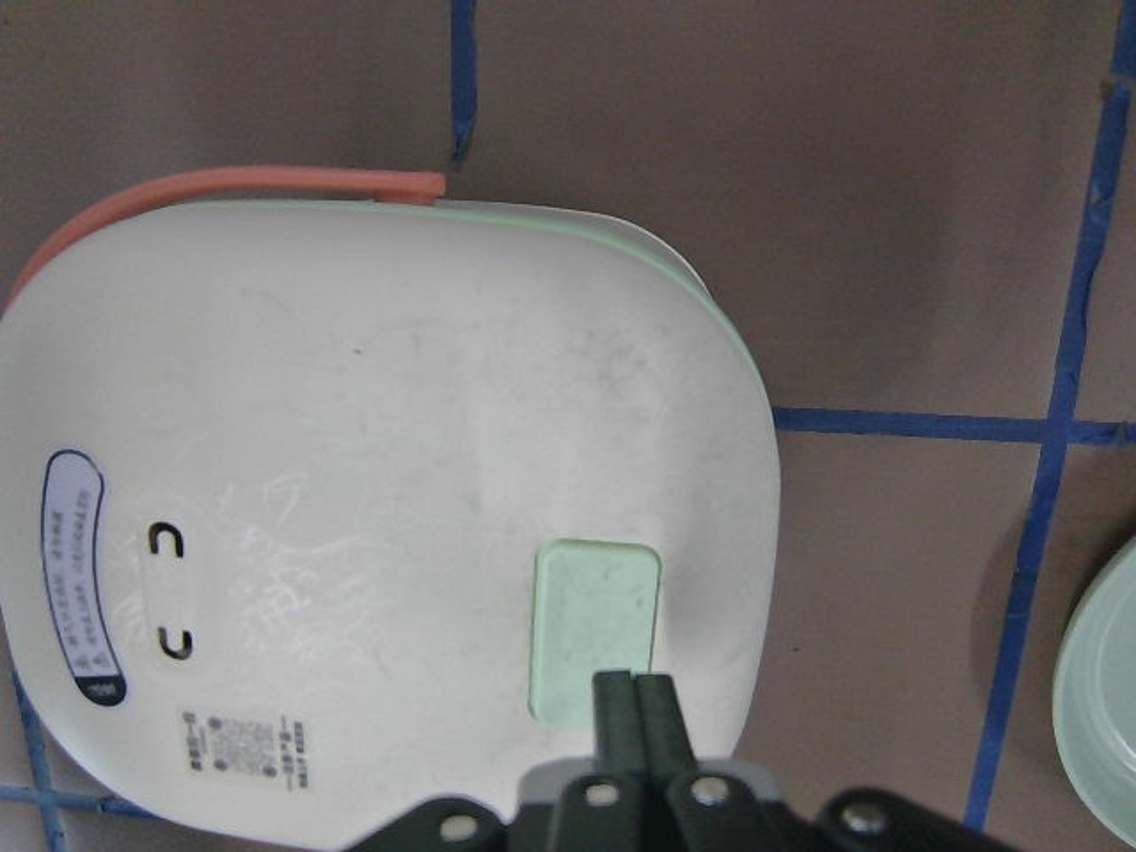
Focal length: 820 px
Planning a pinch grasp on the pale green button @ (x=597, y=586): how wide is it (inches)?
~1.0 in
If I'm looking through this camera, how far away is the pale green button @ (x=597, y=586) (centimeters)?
~16.9 cm
